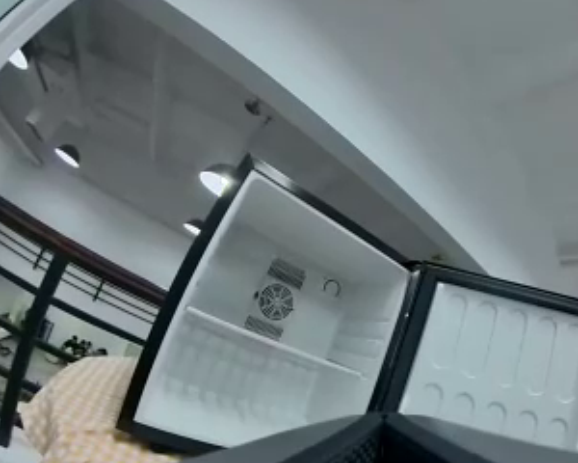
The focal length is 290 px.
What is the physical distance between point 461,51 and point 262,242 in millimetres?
2643

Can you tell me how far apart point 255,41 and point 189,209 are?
11.504 feet

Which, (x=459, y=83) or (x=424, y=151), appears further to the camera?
(x=459, y=83)

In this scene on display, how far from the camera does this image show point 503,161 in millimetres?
2570

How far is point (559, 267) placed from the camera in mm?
3080

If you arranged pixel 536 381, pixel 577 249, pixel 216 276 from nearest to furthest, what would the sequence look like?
pixel 536 381, pixel 216 276, pixel 577 249

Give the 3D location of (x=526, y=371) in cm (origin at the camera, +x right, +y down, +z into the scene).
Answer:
(40.3, 23.9, 35.5)

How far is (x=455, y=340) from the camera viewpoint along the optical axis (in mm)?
444

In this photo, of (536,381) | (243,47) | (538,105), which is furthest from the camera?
(538,105)

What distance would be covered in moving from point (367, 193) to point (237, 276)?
2.938 m

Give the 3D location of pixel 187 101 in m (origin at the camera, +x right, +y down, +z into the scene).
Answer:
(-1.136, -1.414, 3.203)

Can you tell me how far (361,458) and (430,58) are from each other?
293.5 centimetres

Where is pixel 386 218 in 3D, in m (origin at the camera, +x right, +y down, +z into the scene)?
(1.208, -0.179, 3.542)

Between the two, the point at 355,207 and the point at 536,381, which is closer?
the point at 536,381

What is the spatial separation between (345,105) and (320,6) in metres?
0.828

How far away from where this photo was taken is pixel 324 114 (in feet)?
5.470

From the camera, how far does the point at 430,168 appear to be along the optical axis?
6.731 feet

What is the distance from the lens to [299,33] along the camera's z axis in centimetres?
172.5

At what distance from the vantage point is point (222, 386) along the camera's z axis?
1.949 feet

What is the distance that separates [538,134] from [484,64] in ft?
3.058

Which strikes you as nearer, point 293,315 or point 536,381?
point 536,381

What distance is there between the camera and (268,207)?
0.568 meters

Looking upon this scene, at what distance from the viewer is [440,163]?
2120mm
